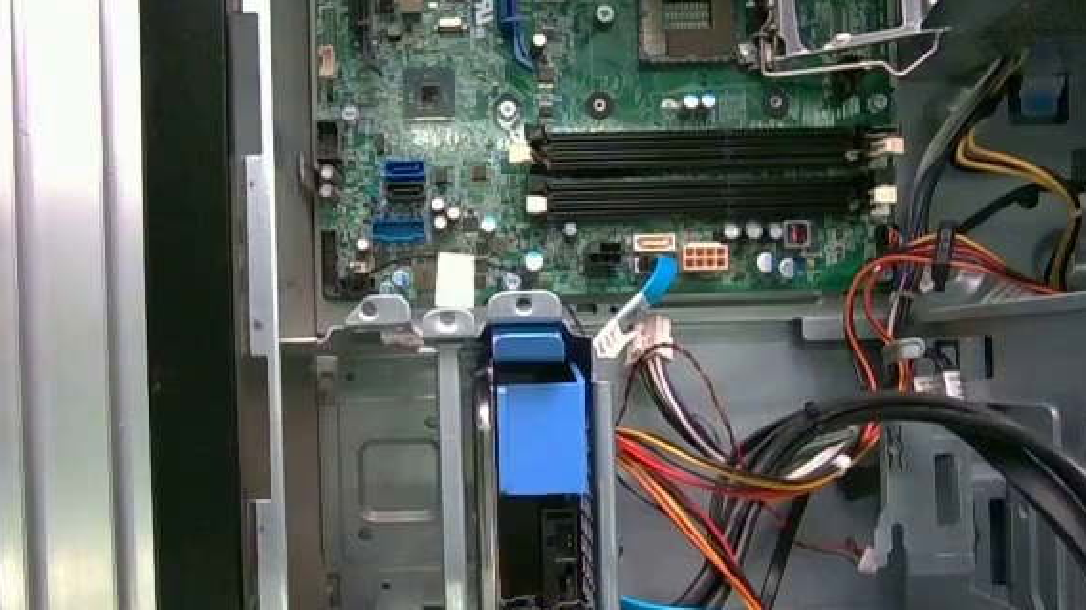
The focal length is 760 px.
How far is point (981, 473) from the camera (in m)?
0.322
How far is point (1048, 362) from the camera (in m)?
0.234
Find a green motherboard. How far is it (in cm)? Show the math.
Pixel: (614, 23)
Endpoints: (318, 95), (890, 95)
Span in the image = 890 − 318 = 572 px
Real span ≈ 24.0 cm
Depth = focal length × real span / span in the image = 760 × 24.0 / 572 = 31.9 cm
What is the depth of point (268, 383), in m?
0.167
